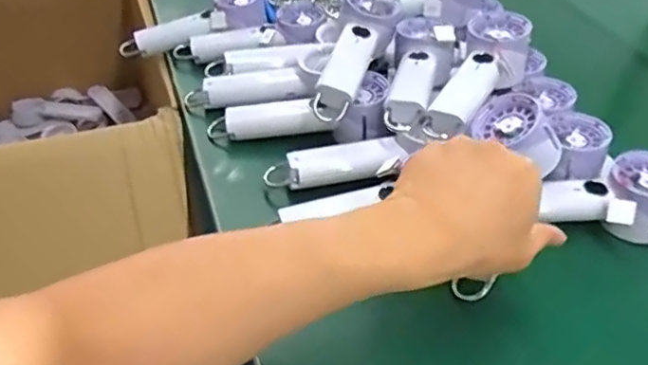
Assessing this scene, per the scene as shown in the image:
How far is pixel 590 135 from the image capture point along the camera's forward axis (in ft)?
2.017

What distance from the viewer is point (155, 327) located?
0.341 m

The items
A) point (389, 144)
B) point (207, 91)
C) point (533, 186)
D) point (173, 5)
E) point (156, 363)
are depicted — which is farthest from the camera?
point (173, 5)

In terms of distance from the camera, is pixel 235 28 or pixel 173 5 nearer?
pixel 235 28

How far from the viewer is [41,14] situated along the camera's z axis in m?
1.072

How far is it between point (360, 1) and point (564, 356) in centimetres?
41.5

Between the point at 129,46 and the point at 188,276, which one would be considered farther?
the point at 129,46

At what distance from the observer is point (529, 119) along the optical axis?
0.555 m

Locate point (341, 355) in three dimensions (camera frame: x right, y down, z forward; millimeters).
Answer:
(15, 160, 556)

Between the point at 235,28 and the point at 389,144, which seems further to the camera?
the point at 235,28

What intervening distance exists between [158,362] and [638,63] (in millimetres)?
1065

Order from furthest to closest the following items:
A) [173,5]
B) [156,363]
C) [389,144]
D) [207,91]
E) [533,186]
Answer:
1. [173,5]
2. [207,91]
3. [389,144]
4. [533,186]
5. [156,363]

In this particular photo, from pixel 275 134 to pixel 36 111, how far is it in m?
0.661

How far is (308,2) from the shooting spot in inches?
31.68

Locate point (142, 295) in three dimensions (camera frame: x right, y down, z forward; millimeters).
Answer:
(-106, 66, 340)

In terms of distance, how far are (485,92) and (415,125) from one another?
0.288ft

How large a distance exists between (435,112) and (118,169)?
0.378 meters

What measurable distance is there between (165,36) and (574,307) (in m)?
0.563

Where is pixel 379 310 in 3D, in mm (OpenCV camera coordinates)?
(51, 117, 557)

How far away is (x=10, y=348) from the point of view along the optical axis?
0.308 meters

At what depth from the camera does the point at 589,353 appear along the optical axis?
0.536 meters

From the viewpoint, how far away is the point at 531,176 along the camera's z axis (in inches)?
16.17

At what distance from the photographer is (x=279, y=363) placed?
1.791 feet
